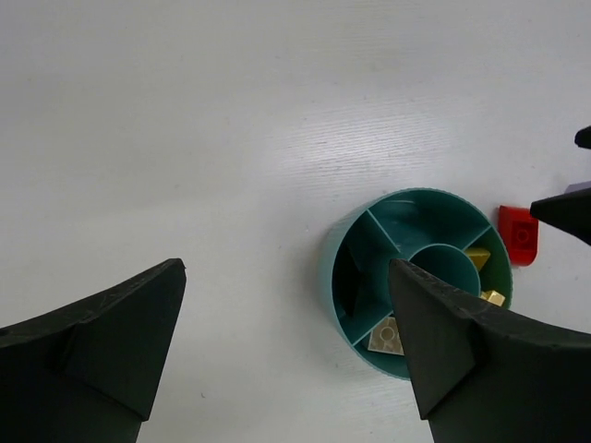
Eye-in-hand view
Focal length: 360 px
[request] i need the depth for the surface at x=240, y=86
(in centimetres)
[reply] I'd say 36.3 centimetres.
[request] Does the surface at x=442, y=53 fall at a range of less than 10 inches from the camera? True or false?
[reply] False.
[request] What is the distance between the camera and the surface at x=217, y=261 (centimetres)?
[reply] Looks like 35.3 centimetres.
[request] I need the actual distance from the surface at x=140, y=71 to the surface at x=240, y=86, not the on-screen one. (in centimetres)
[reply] Around 9.8 centimetres, point to point.
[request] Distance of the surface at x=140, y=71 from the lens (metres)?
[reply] I'd estimate 0.353 metres.
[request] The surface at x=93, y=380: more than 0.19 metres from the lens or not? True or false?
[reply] False.
